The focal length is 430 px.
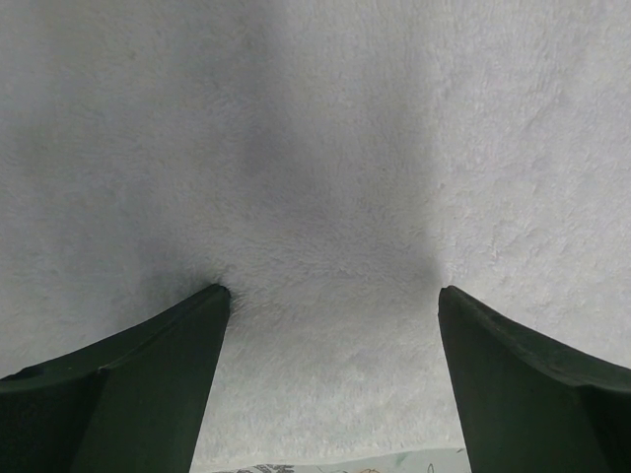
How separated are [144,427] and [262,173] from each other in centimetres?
8.3

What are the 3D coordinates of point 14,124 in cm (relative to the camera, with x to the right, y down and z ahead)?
(-8.8, -3.3, 12.9)

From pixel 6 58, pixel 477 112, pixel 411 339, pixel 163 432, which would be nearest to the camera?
pixel 163 432

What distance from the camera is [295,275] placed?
157 millimetres

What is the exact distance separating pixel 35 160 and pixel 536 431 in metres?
0.150

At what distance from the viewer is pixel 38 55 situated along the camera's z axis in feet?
0.406

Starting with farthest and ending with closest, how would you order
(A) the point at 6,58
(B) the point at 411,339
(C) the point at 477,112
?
(B) the point at 411,339
(C) the point at 477,112
(A) the point at 6,58

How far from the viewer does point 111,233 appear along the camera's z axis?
0.142 metres

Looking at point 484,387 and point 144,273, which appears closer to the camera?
point 484,387

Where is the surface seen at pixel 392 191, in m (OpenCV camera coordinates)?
(0.028, -0.016, 0.150)

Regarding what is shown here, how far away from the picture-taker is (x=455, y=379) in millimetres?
127

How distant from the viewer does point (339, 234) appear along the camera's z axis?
154 mm

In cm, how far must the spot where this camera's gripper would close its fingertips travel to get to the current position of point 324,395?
5.2

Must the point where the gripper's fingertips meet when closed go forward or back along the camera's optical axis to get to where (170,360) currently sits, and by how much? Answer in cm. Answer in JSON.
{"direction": "back", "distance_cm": 4.6}

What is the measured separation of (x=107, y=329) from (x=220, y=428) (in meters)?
0.060

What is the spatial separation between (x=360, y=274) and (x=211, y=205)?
5.9 cm

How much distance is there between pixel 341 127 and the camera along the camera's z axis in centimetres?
14.1

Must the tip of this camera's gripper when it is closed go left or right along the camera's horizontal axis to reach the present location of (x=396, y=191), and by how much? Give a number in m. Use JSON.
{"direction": "right", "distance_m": 0.023}

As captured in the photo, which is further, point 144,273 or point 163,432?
point 144,273

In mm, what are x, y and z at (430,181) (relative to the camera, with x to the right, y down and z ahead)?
(41, -20, 150)

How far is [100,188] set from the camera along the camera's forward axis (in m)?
0.137

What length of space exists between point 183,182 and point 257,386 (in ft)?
0.277

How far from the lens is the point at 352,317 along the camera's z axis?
0.542 ft

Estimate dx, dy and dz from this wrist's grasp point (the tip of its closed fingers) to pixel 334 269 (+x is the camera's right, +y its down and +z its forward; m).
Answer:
(0.001, -0.009, 0.009)

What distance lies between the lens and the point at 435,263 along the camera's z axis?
162 mm

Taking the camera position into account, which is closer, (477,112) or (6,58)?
(6,58)

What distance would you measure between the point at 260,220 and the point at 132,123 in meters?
0.050
